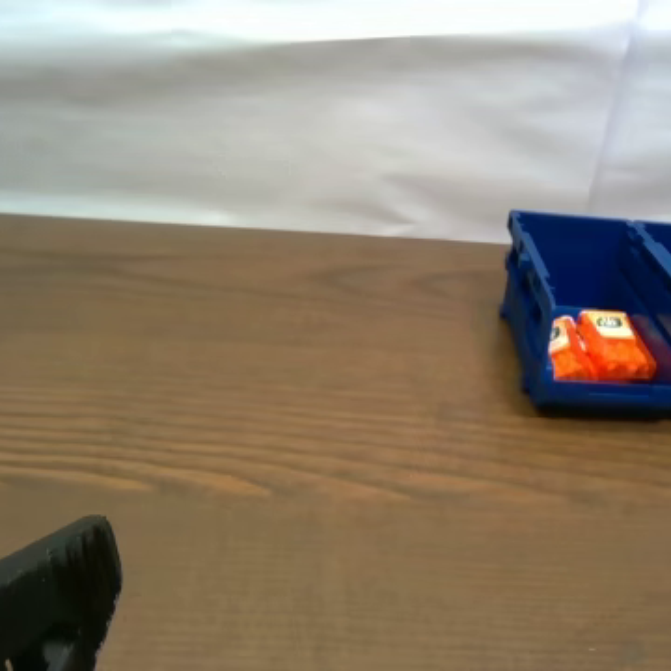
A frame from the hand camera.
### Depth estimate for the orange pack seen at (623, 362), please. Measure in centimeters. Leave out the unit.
38.5

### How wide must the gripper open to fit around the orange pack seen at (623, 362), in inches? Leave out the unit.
1.4

